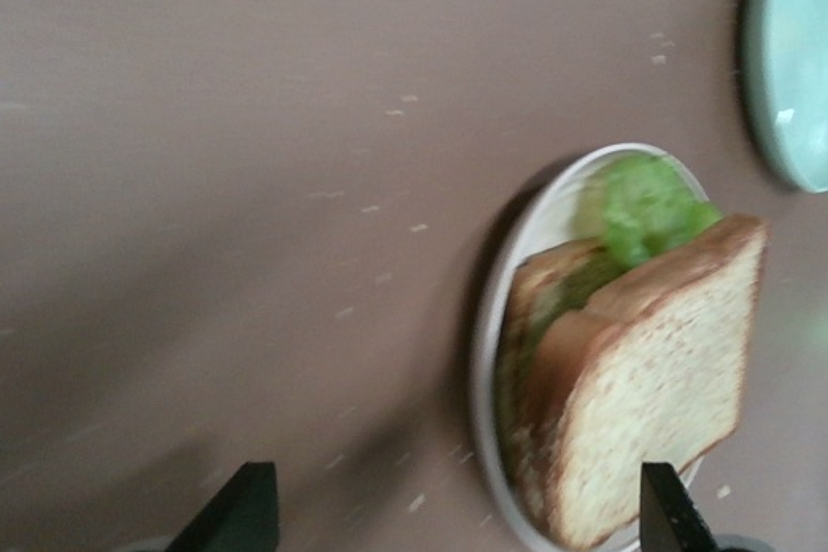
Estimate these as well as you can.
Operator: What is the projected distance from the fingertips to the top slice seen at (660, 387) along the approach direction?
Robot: 8.3 cm
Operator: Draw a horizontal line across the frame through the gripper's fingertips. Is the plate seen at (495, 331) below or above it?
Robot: above
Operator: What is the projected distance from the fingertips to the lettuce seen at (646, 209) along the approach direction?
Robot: 13.8 cm
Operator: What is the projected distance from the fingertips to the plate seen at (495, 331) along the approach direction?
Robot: 8.1 cm
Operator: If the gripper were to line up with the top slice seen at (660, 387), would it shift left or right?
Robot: right
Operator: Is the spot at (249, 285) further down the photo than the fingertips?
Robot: no
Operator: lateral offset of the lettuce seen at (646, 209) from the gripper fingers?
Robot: 8.0 cm to the right
